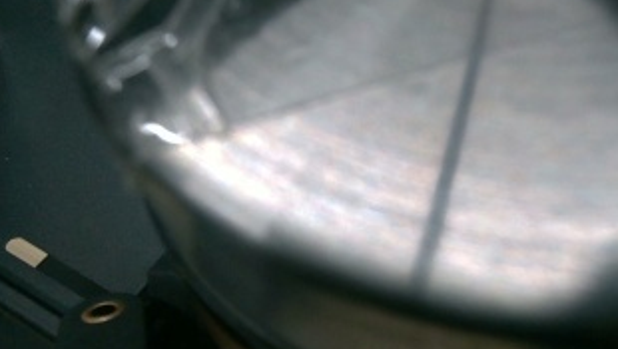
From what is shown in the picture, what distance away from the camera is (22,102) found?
0.266 m

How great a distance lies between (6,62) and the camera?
0.285 meters

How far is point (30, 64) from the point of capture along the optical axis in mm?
284

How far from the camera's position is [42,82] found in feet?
0.903
